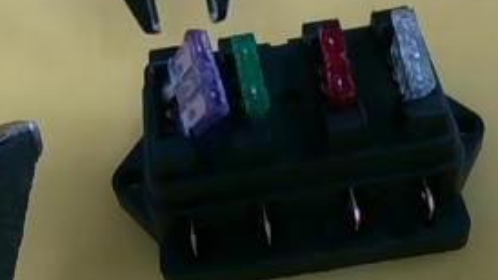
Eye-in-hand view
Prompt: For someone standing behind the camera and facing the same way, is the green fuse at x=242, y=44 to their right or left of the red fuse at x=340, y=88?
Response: Left

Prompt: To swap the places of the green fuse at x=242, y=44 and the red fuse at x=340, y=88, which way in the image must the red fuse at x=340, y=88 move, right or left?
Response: Left

